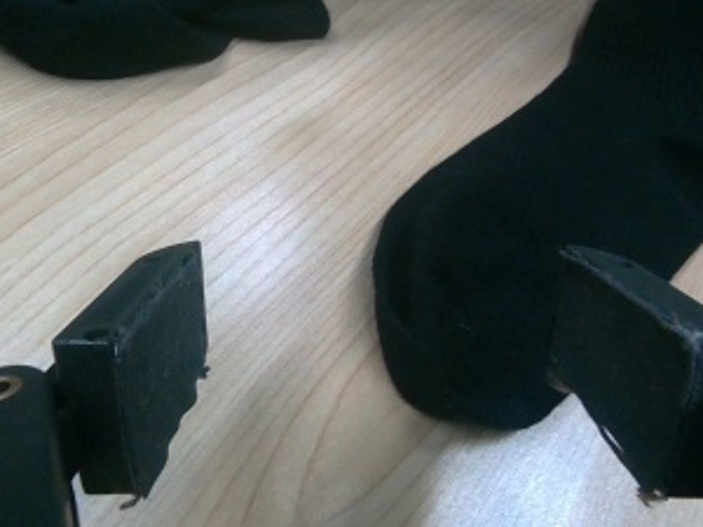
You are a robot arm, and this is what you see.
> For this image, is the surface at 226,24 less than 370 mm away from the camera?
yes
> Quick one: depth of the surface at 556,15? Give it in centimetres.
About 25.1 cm from the camera.
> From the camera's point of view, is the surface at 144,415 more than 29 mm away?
yes
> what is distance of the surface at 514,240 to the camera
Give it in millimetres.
About 155 mm from the camera.
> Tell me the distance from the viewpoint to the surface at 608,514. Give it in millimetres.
Close to 120 mm.
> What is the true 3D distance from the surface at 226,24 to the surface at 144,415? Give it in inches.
approx 6.4 in
